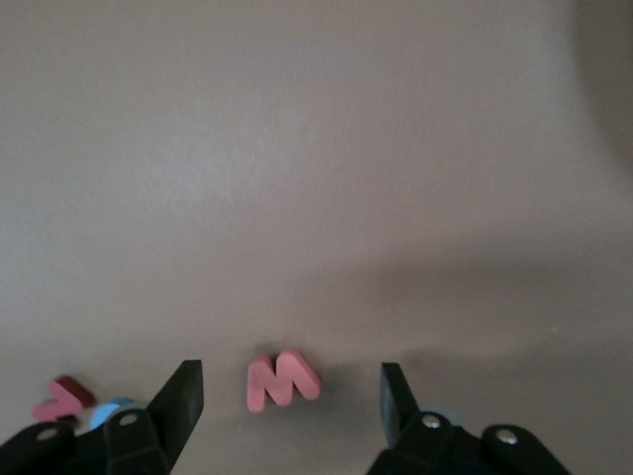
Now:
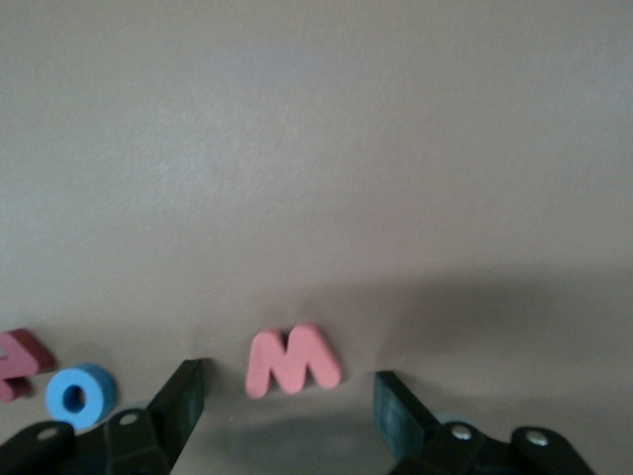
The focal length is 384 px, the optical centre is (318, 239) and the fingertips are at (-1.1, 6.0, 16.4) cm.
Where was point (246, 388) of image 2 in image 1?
[248, 405]
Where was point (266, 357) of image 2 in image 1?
[260, 380]
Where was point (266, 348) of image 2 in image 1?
[260, 373]
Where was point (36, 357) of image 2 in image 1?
[78, 397]
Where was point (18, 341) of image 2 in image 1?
[62, 386]
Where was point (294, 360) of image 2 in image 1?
[283, 380]
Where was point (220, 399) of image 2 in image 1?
[229, 414]
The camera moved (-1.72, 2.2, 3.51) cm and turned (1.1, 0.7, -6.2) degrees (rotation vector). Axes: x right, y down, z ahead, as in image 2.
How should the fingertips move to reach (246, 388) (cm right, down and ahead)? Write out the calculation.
Same point in image 1: (248, 405)
Lens distortion: small
Without the rotation = (248, 405) rotated by (-1.1, -0.7, 6.2) degrees = (224, 405)
Shift in x = 224 - 246 = -22 px
Pixels from centre = 224 - 318 = -94 px
Depth = (focal length * move right - pixels from centre * move ahead) / shift = (384 * (-1.72) - (-94) * 3.51) / (-22) = (-660.48 - (-329.94)) / (-22) = -330.54 / (-22) = 15.0 cm
Right of the camera = (x - centre x) * depth / focal length = (246 - 318) * 15.0 / 384 = -2.8 cm
Down from the camera = (y - centre y) * depth / focal length = (388 - 239) * 15.0 / 384 = 5.8 cm
Offset = (right, down, depth) - fingertips = (-2.8, 5.8, 15.0) - (-1.1, 6.0, 16.4) = (-1.7, -0.2, -1.4) cm
Is that point where the fingertips would close? yes
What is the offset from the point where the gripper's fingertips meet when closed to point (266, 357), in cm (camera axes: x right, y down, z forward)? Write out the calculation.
Same point in image 1: (260, 380)
Lens distortion: small
Without the rotation = (260, 380) rotated by (-1.1, -0.7, 6.2) degrees = (239, 381)
Shift in x = 239 - 266 = -27 px
Pixels from centre = 239 - 318 = -79 px
Depth = (focal length * move right - pixels from centre * move ahead) / shift = (384 * (-1.72) - (-79) * 3.51) / (-27) = (-660.48 - (-277.29)) / (-27) = -383.19 / (-27) = 14.2 cm
Right of the camera = (x - centre x) * depth / focal length = (266 - 318) * 14.2 / 384 = -1.9 cm
Down from the camera = (y - centre y) * depth / focal length = (357 - 239) * 14.2 / 384 = 4.4 cm
Offset = (right, down, depth) - fingertips = (-1.9, 4.4, 14.2) - (-1.1, 6.0, 16.4) = (-0.8, -1.6, -2.2) cm
Is that point where the fingertips would close? no
